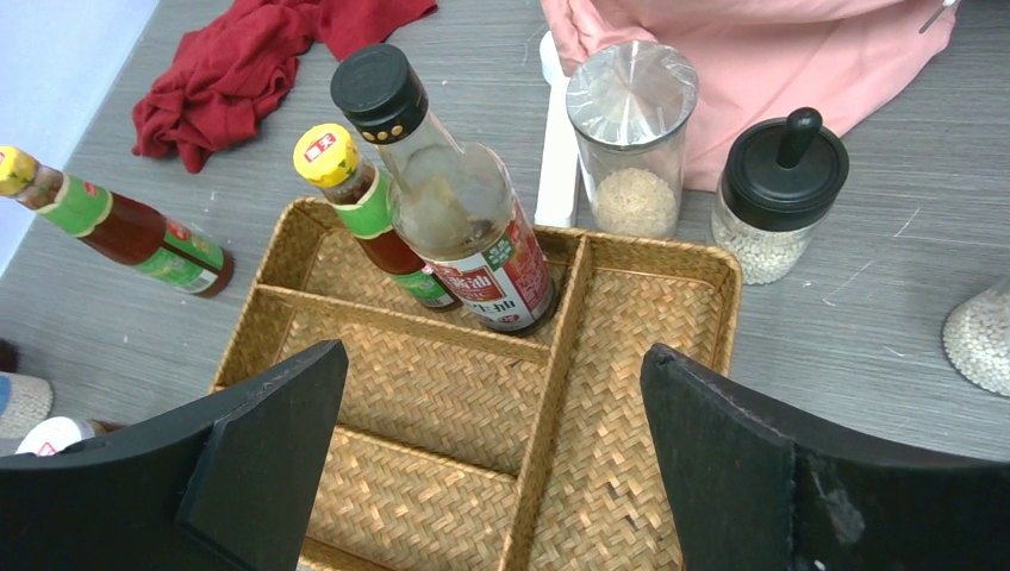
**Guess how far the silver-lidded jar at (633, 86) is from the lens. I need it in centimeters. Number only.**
27

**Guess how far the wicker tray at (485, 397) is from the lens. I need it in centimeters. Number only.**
39

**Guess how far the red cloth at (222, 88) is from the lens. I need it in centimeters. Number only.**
53

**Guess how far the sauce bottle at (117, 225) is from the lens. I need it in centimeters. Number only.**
39

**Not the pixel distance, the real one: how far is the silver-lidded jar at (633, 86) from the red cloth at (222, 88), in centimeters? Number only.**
46

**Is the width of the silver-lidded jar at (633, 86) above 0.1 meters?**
no

